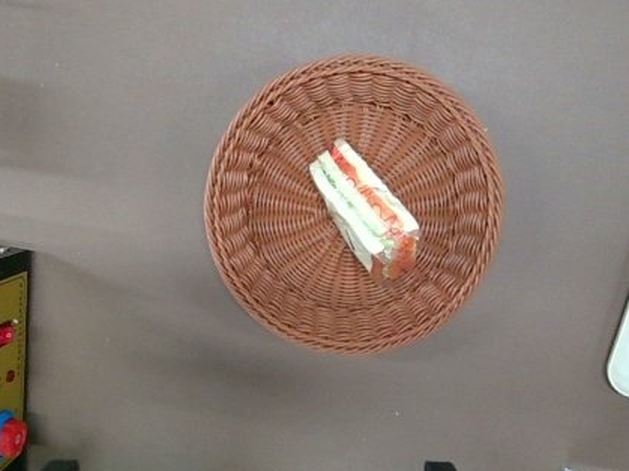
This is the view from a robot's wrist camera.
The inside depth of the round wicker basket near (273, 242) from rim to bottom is 4.3 cm.
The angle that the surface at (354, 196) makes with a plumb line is 40 degrees.
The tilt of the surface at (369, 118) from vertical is 88 degrees.
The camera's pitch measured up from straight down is 8 degrees.
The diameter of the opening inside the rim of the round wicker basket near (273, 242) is 27.6 cm.
